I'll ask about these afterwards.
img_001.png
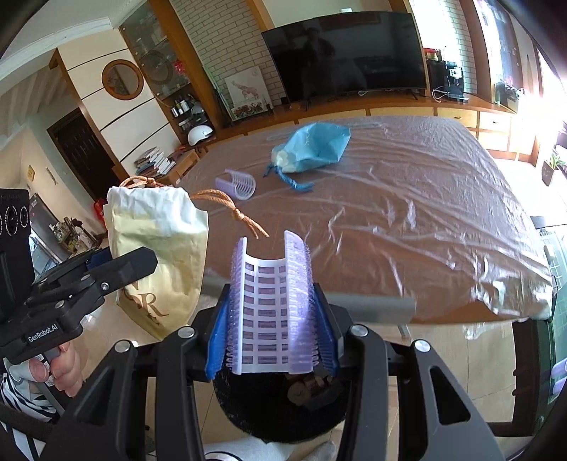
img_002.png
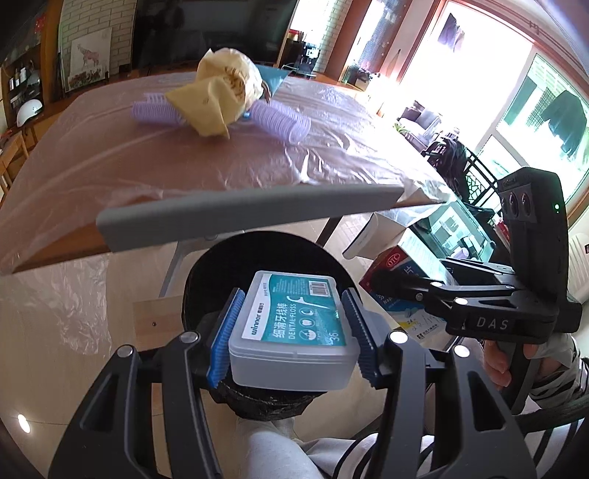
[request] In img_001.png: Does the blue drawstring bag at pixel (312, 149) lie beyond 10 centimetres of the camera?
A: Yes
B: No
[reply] A: Yes
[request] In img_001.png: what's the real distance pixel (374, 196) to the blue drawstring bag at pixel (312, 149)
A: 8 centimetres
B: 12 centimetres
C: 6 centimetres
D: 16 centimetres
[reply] B: 12 centimetres
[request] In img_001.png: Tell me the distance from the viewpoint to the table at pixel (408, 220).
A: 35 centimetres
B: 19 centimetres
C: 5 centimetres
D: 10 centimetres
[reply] B: 19 centimetres
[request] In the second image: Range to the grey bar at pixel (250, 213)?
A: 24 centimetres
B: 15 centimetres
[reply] B: 15 centimetres
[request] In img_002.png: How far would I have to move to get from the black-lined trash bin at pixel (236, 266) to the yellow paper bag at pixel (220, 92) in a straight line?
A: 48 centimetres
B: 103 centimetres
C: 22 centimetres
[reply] C: 22 centimetres
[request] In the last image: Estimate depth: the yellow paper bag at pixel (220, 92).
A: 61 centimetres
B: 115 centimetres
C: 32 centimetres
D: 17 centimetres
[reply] D: 17 centimetres
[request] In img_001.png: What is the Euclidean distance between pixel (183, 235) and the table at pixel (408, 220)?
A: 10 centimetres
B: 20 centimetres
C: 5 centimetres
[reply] B: 20 centimetres
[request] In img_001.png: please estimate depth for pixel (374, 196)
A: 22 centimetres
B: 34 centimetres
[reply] A: 22 centimetres
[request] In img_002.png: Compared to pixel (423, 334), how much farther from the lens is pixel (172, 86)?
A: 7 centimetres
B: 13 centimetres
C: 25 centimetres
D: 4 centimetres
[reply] B: 13 centimetres
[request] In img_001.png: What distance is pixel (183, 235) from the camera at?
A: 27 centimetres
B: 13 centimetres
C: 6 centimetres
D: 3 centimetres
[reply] B: 13 centimetres
